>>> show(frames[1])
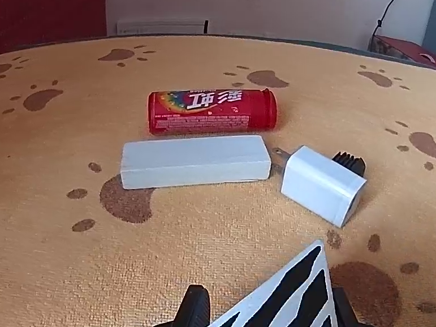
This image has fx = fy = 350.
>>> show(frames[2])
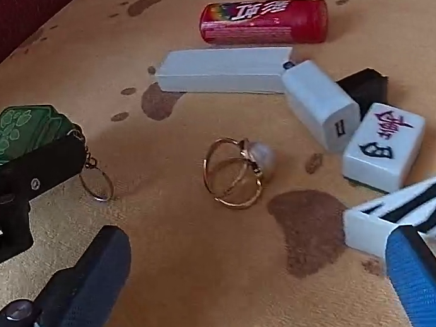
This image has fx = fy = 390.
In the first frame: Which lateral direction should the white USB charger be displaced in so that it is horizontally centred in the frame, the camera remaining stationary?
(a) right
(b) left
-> (b) left
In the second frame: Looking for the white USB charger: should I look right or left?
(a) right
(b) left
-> (a) right
